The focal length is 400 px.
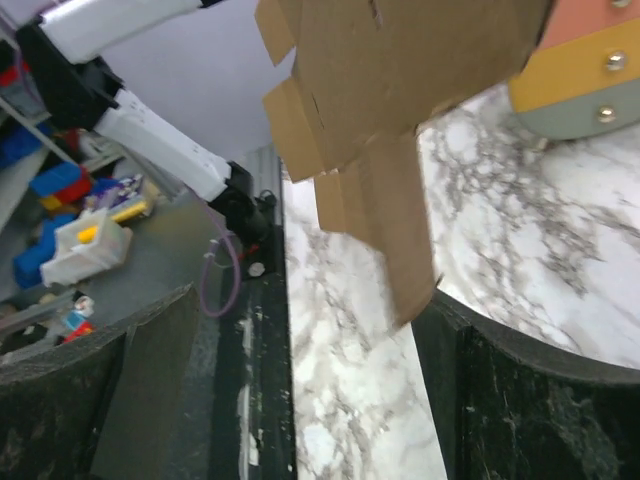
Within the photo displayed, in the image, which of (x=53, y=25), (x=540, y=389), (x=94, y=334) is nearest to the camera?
(x=540, y=389)

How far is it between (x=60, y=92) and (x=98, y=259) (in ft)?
1.59

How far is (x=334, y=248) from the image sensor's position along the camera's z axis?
2.171 feet

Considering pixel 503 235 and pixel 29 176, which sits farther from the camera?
pixel 29 176

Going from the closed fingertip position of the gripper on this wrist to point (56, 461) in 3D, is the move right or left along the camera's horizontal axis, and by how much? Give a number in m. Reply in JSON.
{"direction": "left", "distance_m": 0.040}

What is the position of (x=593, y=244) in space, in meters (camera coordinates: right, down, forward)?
(0.336, 0.003, 0.482)

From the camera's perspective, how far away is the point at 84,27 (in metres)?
0.45

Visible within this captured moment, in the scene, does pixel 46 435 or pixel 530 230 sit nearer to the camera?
pixel 46 435

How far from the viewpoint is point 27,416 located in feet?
0.20

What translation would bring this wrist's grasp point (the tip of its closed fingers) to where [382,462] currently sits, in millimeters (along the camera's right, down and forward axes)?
(75, 228, 287)

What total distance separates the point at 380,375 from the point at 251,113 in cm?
64.7

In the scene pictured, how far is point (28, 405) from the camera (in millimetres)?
60

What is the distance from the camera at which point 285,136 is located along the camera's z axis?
36.2 cm

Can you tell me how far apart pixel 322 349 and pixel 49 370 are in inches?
19.86

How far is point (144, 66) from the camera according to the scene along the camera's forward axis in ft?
2.58

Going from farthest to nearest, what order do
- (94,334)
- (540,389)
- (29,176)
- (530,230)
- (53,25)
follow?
(29,176)
(530,230)
(53,25)
(94,334)
(540,389)

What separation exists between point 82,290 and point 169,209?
271 millimetres

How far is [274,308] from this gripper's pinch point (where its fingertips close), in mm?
500

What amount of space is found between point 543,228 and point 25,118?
2.83m

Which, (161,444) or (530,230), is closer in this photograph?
(161,444)

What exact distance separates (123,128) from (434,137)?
51.4 cm

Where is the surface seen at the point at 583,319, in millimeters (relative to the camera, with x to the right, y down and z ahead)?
(294, 87, 437)

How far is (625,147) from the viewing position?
1.787ft

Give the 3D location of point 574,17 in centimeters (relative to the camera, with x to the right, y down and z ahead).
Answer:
(28.5, -25.3, 43.9)

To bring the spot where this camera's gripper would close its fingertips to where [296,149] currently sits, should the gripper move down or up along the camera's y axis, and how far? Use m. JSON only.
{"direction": "up", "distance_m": 0.102}

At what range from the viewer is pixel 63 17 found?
1.427ft

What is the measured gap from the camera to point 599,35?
451 mm
